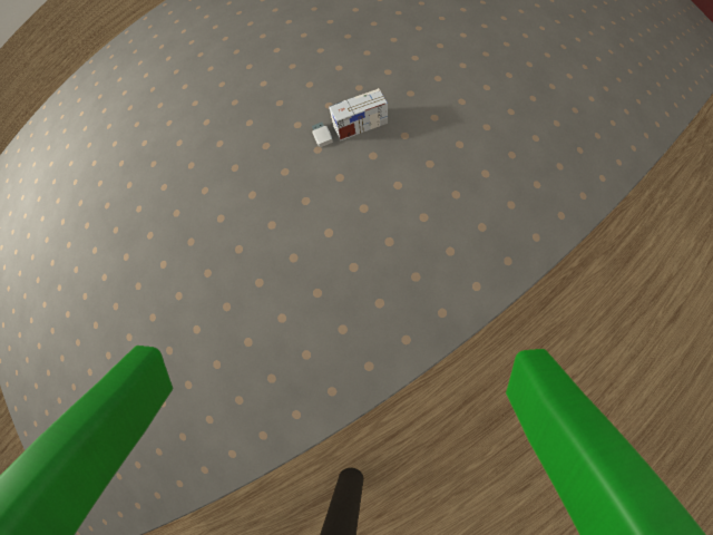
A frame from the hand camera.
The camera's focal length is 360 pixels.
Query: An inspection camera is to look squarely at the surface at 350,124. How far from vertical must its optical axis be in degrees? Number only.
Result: 90
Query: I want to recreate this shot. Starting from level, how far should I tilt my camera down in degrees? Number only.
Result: 79
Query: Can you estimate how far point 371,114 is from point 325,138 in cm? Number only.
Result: 6.2
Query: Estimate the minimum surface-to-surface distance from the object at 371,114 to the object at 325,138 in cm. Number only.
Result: 0.8
